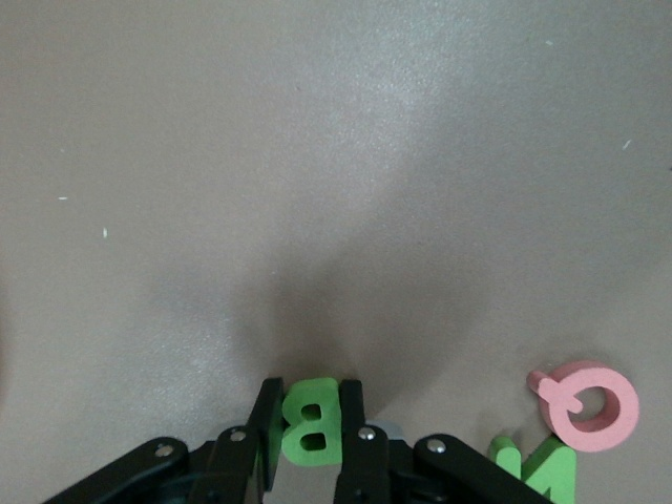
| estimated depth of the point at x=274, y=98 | 14.6cm |
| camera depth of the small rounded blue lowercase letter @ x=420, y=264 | small rounded blue lowercase letter not found |
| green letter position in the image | x=546, y=466 |
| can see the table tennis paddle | nope |
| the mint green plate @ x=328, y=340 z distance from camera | not visible |
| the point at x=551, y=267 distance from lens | 15.0cm |
